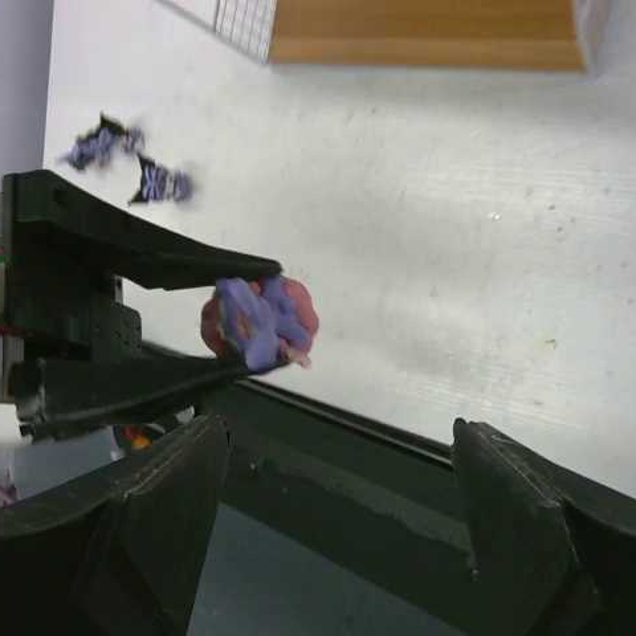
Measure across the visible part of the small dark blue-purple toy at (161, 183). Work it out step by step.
Real span ≈ 5.8 cm
Edges: (141, 180), (192, 190)
Span in pixels = √((192 - 141)² + (190 - 180)²) = 52 px
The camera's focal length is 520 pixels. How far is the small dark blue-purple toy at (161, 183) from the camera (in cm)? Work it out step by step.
Depth = focal length · real span / span in pixels = 520 · 5.8 / 52 = 58.0 cm
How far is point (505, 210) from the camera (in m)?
0.41
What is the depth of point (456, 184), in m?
0.43
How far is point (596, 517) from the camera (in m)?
0.06
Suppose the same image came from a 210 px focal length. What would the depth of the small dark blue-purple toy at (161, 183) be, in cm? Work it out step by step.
Depth = focal length · real span / span in pixels = 210 · 5.8 / 52 = 23.4 cm
